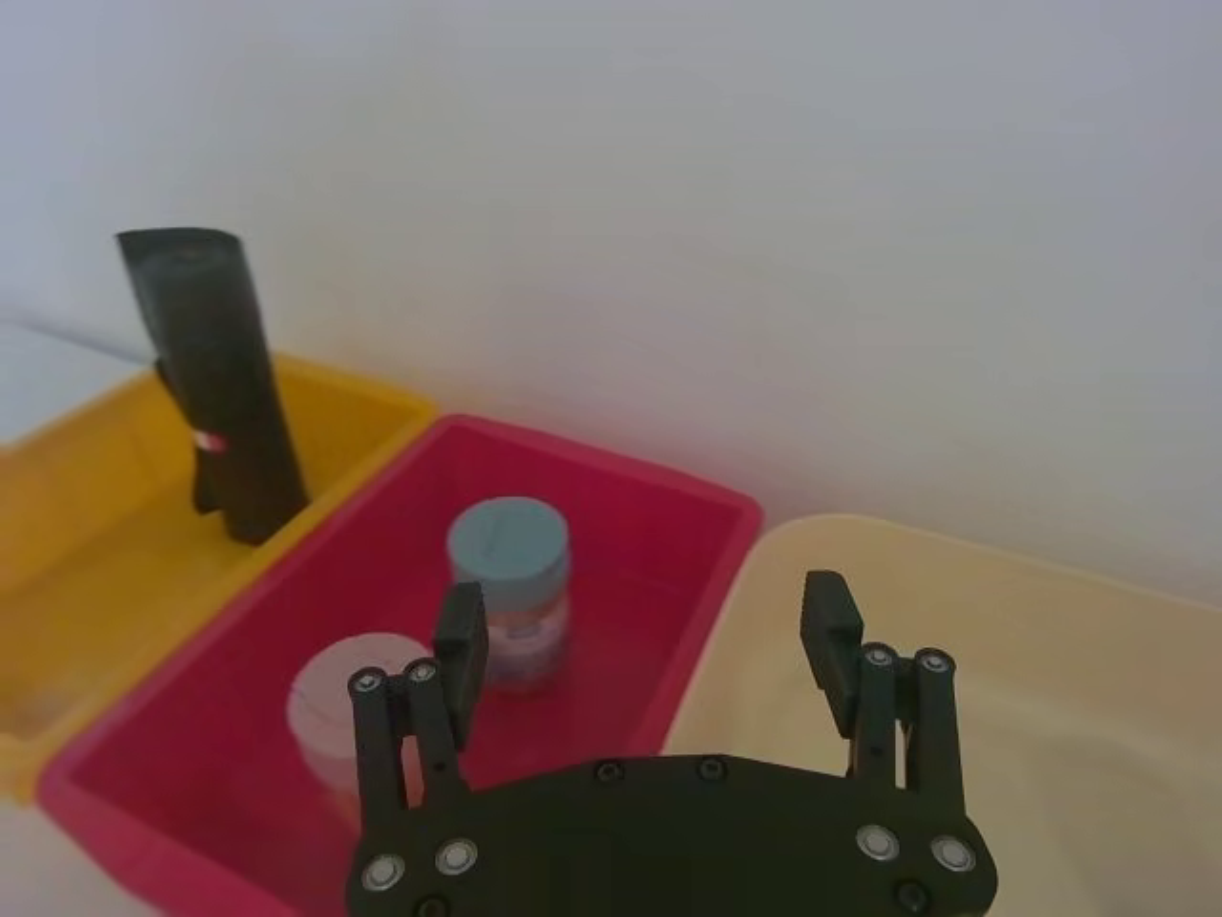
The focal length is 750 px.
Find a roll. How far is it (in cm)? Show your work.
Position in the image: (212, 383)
Opposite edges: (170, 394), (272, 364)
Size in the image = √((272 - 170)² + (394 - 364)²) = 106 px
Physical size ≈ 4.7 cm
Distance from the camera = focal length × physical size / size in the image = 750 × 4.7 / 106 = 33.3 cm
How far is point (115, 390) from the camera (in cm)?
41.3
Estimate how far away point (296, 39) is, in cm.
36.8
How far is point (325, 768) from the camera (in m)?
0.239
